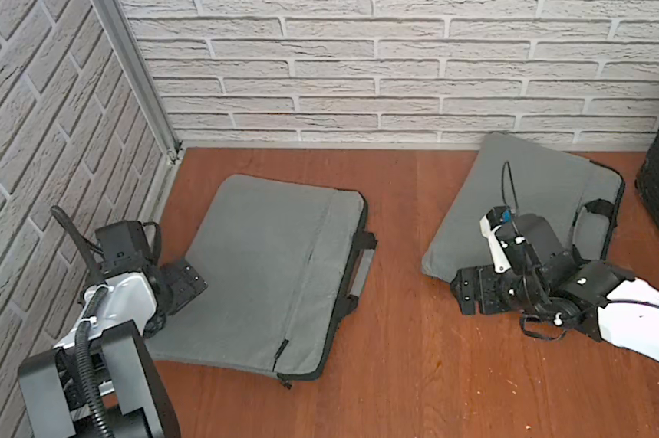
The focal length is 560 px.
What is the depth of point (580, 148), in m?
1.26
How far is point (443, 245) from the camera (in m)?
1.03
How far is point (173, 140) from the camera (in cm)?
124.0
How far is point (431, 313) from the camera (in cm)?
97.6
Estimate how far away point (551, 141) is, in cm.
126.5
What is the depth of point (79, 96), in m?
0.93
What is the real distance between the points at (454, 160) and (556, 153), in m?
0.22
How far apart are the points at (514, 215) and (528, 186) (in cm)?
35.9
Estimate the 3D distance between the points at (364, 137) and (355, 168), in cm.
9.4
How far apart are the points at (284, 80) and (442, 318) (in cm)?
57.8
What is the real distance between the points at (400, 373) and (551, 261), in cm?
37.4
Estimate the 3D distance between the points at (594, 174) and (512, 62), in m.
0.29
